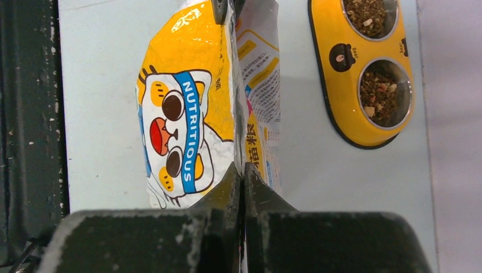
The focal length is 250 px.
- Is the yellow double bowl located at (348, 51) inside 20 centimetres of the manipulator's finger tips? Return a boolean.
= false
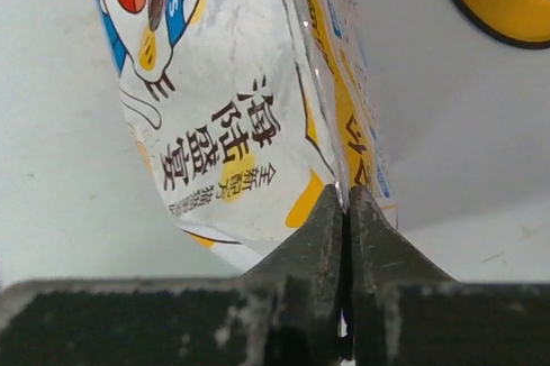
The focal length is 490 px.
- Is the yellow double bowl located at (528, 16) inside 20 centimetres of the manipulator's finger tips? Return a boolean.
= false
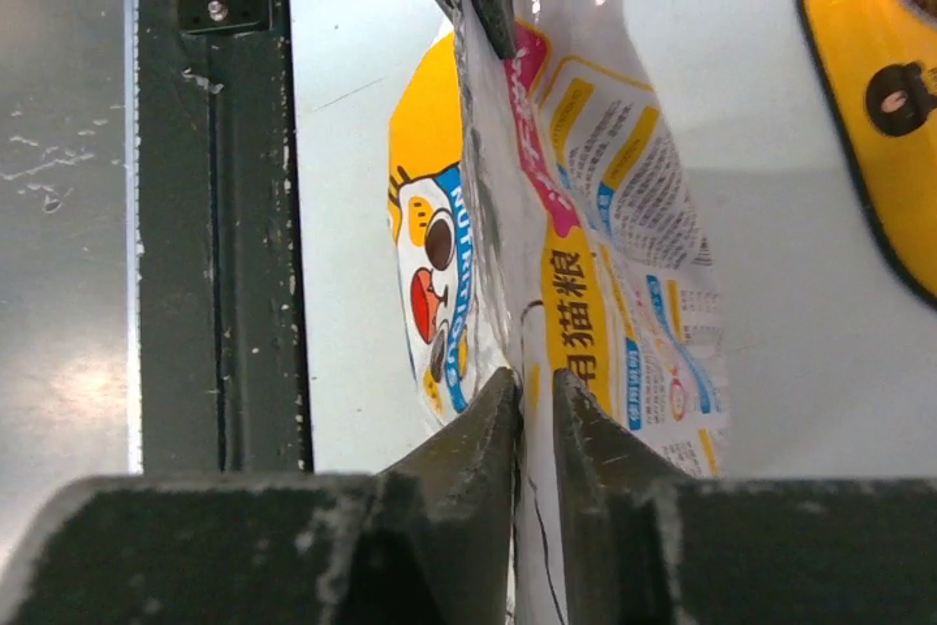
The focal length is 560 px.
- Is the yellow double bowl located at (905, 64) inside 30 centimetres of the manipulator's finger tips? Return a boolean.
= false
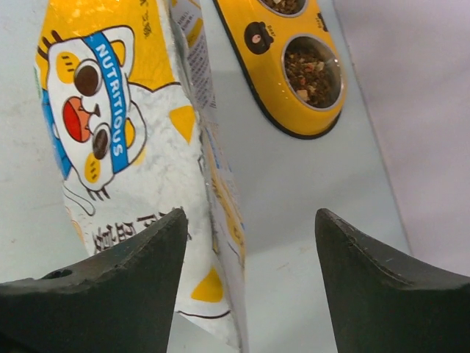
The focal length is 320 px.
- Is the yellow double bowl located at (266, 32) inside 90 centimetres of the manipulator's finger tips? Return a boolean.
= true
